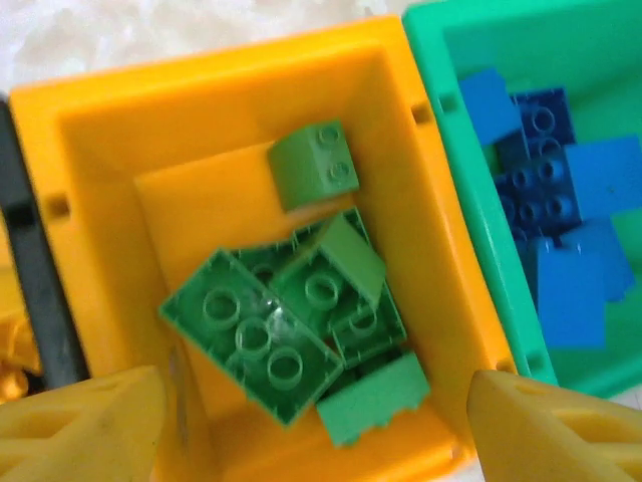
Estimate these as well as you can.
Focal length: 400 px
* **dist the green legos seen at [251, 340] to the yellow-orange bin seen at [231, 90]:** 86 mm
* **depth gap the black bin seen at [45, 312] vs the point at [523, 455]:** 34 mm
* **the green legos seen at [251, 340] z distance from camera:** 144 mm
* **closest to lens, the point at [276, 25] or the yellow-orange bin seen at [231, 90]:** the yellow-orange bin seen at [231, 90]
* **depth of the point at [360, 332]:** 174 mm
